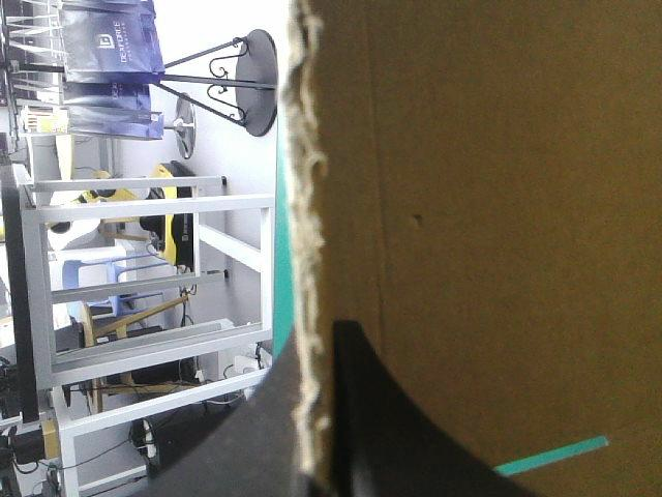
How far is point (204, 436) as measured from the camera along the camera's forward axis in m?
2.142

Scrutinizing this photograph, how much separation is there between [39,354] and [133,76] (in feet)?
3.946

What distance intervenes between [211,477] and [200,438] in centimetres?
229.4

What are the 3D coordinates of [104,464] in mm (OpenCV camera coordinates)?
(-927, 1010, 2161)

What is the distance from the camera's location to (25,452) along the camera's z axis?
5.652 ft

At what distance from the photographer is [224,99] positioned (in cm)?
276.1

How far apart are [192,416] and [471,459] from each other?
90.81 inches

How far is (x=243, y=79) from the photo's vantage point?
101.69 inches

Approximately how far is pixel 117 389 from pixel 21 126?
1.643 meters

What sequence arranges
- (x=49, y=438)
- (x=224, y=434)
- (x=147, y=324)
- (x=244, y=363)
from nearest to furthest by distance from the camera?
(x=224, y=434) < (x=49, y=438) < (x=244, y=363) < (x=147, y=324)

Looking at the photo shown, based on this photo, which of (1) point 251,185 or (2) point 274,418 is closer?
(2) point 274,418

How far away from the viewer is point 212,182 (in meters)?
3.161

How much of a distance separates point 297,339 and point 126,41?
7.786ft

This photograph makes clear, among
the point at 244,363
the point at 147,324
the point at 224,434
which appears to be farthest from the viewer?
the point at 147,324

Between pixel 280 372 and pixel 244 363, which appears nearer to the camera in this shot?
pixel 280 372

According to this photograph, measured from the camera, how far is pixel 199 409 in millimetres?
2186

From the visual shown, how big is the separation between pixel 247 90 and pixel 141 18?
22.43 inches

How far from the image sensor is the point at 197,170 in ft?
11.462

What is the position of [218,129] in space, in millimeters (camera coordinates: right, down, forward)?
(-649, -559, 3077)

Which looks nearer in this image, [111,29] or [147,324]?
[111,29]

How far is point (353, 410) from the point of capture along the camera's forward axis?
0.260 ft

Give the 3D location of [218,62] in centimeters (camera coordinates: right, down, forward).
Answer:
(-57.7, -85.6, 274.2)

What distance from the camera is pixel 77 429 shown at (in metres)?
1.761
